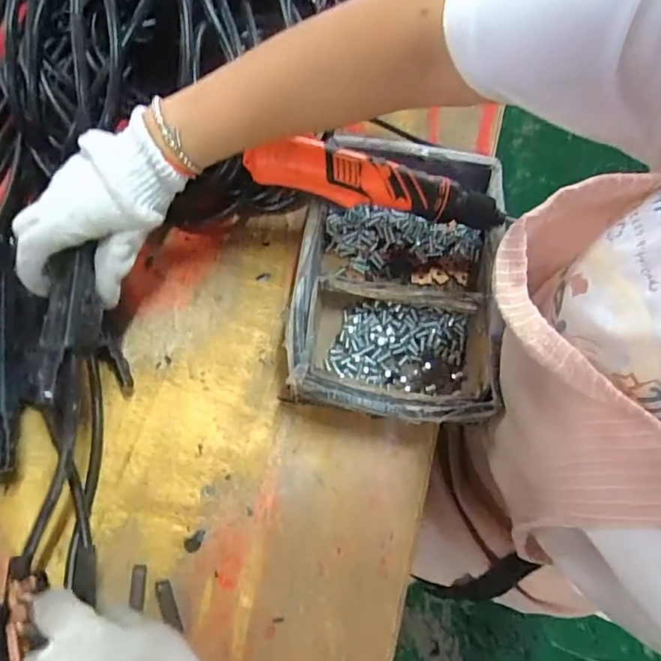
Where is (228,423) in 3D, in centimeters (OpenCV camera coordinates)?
(-8.8, 8.0, 44.6)

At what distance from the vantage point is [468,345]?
0.475m

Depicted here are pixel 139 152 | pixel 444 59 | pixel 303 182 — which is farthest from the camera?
pixel 303 182

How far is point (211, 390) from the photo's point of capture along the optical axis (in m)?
0.456

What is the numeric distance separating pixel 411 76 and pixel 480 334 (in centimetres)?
21.9

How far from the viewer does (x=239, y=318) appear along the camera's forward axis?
48.4 cm

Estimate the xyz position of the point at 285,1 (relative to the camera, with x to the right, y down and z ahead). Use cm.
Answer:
(-4.8, -34.4, 54.3)

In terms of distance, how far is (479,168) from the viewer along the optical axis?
49.5 cm

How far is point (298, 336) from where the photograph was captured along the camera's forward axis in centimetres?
42.0

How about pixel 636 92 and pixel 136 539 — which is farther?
pixel 136 539

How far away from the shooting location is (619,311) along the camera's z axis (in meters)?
0.269

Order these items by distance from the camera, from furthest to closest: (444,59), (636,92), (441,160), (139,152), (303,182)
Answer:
(441,160) → (303,182) → (139,152) → (444,59) → (636,92)

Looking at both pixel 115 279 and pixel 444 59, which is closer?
pixel 444 59

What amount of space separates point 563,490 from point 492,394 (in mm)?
127

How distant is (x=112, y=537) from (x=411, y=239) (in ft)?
1.230

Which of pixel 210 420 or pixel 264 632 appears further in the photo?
pixel 210 420

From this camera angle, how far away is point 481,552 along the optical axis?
0.487m

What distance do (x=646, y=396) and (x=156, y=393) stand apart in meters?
0.366

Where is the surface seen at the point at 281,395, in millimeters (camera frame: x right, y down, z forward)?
(-43, 57, 458)

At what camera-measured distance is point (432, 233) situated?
1.696 feet

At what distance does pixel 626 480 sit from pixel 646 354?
0.206 feet

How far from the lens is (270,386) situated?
0.462 meters

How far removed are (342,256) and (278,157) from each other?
119 mm
